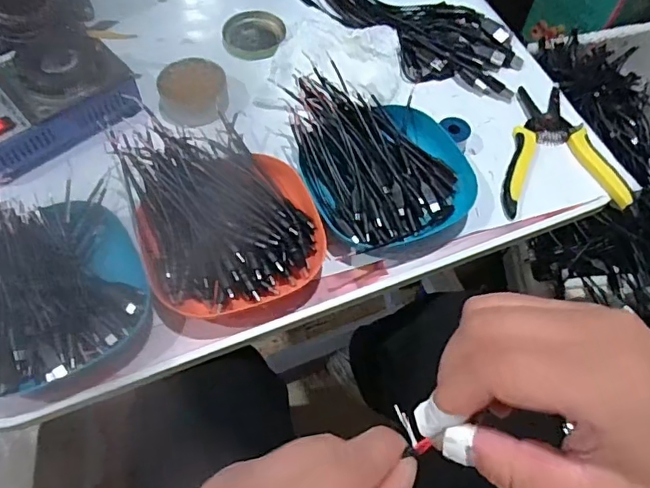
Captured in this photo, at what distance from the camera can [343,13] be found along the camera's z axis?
1.931ft

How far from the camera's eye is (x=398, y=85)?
0.536m

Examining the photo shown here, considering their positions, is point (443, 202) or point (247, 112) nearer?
point (443, 202)

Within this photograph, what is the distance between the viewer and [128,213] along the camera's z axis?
423mm

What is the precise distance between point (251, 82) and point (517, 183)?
27.8cm

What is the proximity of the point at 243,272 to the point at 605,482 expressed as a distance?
27.6 centimetres

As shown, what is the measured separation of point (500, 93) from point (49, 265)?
441 mm

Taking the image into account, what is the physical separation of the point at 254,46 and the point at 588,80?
490mm

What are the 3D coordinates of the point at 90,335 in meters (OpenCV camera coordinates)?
(-0.167, 0.066, 0.381)

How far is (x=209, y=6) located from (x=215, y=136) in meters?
0.232

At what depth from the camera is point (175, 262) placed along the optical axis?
413mm

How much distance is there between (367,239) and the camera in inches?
16.88

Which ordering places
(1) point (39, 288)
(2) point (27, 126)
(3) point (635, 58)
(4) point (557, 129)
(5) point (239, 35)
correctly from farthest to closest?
(3) point (635, 58)
(5) point (239, 35)
(4) point (557, 129)
(2) point (27, 126)
(1) point (39, 288)

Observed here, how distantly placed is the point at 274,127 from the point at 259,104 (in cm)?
3.2

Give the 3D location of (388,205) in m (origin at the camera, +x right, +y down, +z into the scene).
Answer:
(0.054, -0.032, 0.447)

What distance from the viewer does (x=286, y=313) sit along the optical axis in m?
0.414

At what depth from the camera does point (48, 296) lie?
0.389m

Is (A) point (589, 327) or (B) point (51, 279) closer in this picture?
(A) point (589, 327)

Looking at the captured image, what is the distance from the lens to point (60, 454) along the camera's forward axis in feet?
2.106

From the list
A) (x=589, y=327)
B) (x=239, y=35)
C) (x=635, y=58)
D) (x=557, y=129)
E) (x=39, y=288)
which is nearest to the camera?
(x=589, y=327)

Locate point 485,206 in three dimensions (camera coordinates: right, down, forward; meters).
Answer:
(0.143, -0.034, 0.474)

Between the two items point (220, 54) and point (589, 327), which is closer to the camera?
point (589, 327)

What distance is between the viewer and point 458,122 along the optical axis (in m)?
0.491
